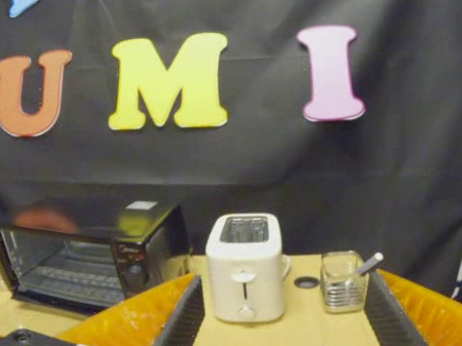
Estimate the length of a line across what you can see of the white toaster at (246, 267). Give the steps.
Real size ≈ 12.5 cm
Edge pixels: (207, 267), (289, 267)
Apparent size = 289 − 207 = 82 px
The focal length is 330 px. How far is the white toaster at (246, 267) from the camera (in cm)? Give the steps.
Depth = focal length × real size ÷ apparent size = 330 × 12.5 ÷ 82 = 50.3 cm
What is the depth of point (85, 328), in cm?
8.5
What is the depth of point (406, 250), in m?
0.84
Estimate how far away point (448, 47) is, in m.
0.78
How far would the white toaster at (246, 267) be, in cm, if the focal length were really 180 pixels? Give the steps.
Depth = focal length × real size ÷ apparent size = 180 × 12.5 ÷ 82 = 27.4 cm
